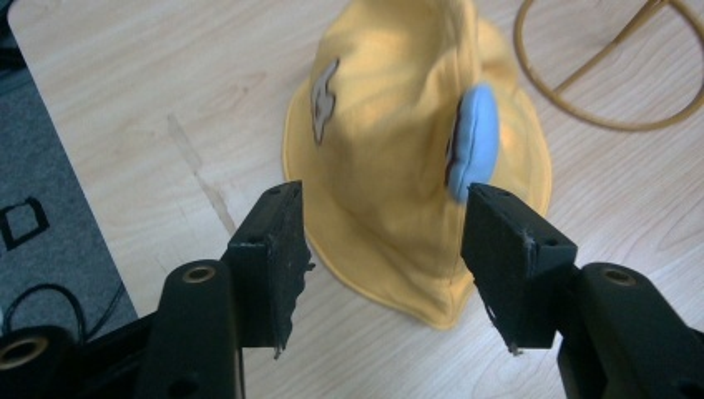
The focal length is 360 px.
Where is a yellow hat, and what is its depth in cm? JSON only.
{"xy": [409, 52], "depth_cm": 18.1}
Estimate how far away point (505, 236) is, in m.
0.081
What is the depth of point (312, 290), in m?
0.243
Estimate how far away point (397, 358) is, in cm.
22.9
